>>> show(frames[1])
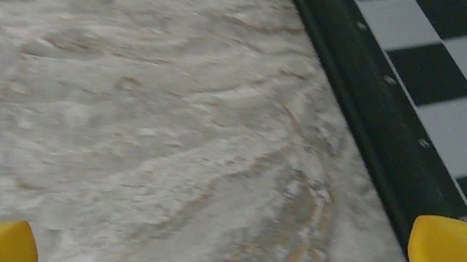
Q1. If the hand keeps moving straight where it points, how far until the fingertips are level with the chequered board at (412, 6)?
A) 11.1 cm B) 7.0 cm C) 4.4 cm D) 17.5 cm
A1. D

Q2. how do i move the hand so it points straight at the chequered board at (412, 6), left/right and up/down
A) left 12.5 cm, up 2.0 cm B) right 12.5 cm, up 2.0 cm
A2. B

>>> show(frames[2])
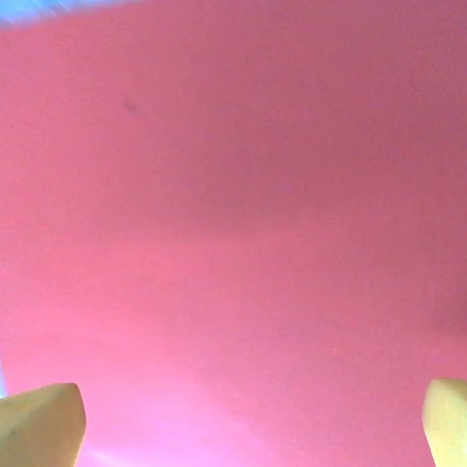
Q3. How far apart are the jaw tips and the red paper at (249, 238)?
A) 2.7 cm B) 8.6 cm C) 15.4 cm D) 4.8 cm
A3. D

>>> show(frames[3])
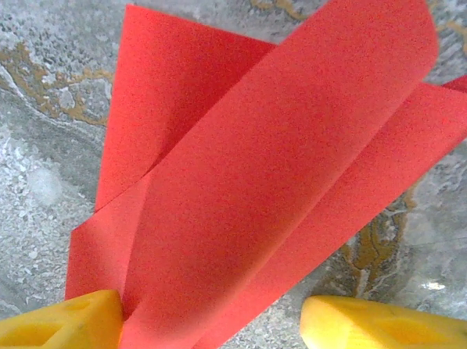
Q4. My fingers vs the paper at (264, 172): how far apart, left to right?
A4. Right 1.0 cm

